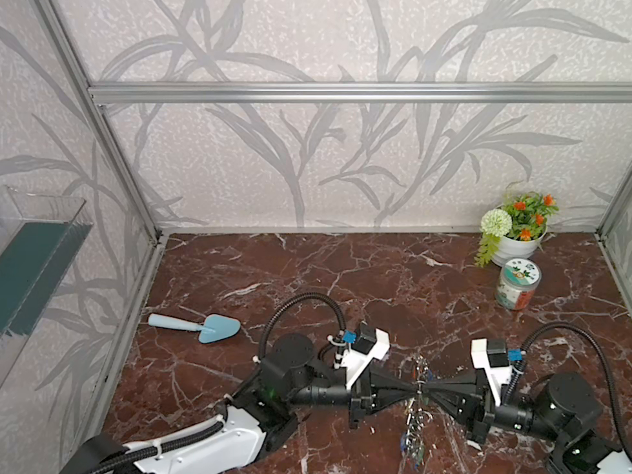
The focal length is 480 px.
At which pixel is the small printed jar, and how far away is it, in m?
(518, 278), 1.035 m
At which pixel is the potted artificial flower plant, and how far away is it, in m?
(515, 229), 1.062 m
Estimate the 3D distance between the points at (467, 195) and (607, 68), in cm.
40.2
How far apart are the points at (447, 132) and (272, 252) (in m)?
0.51
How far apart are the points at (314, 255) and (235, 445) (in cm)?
67.0
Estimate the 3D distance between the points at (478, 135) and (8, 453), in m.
1.08
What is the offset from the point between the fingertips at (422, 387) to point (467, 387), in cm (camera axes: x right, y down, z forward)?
6.0, -0.9, -3.2
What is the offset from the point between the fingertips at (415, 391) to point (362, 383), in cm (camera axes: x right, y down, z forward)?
-8.0, -2.1, -3.9
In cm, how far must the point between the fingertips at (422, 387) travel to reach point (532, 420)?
15.8
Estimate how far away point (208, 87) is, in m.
0.96
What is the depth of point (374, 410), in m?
0.70
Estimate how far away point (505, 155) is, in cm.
112.9
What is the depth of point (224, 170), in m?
1.14
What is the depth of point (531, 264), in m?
1.06
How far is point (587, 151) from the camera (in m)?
1.11
